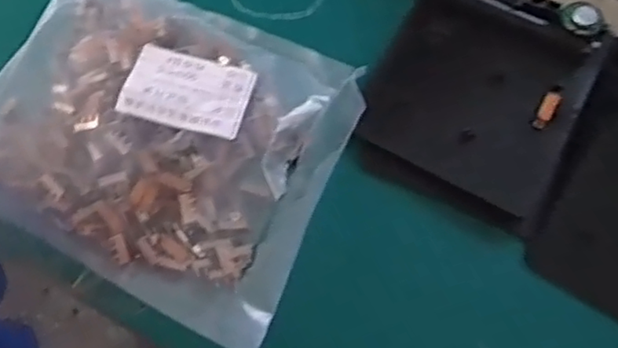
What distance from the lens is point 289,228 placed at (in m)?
0.355

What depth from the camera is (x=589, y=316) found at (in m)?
0.366

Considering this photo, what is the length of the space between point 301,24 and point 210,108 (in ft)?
0.339

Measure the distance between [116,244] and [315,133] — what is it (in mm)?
129

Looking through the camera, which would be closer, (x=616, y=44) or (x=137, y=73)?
(x=137, y=73)

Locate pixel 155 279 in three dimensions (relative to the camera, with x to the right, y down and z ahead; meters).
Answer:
(-0.082, 0.055, 0.330)

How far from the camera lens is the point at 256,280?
1.115ft

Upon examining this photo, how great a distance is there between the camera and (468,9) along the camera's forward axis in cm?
39.3

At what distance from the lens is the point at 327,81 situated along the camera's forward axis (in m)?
0.377

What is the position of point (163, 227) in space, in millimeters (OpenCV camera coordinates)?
(-80, 29, 339)

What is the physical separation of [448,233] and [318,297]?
0.267 ft

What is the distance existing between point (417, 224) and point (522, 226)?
5.5cm

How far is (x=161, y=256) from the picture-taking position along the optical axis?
0.335 metres

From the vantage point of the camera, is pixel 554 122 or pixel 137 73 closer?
pixel 137 73

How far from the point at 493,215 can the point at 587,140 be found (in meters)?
0.072

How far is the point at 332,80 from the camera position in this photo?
14.88 inches

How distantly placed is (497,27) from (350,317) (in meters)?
0.192

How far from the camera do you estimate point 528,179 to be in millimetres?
373

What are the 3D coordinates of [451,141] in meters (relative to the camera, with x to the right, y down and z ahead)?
(0.079, -0.020, 0.375)

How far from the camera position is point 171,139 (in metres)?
0.340

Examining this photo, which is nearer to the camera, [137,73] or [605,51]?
[137,73]
